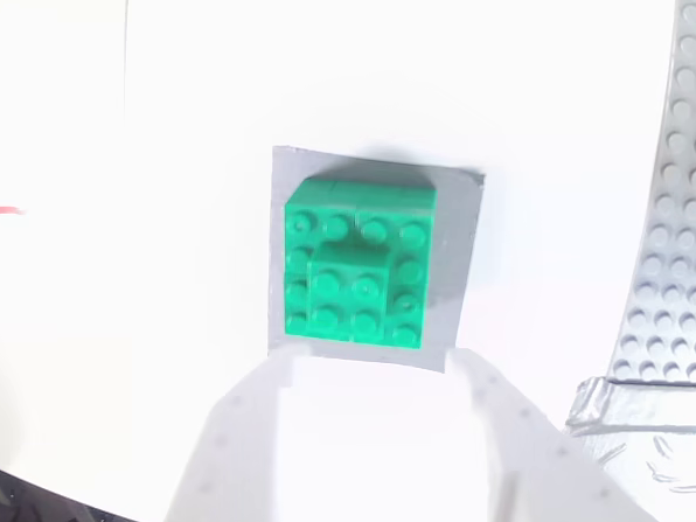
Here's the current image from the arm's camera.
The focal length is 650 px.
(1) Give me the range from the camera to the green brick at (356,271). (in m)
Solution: About 0.13 m.
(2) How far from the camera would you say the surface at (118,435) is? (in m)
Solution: About 0.20 m.
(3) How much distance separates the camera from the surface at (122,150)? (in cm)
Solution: About 16 cm.
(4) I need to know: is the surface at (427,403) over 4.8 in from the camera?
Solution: Yes.
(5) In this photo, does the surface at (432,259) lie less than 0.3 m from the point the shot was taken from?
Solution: Yes.
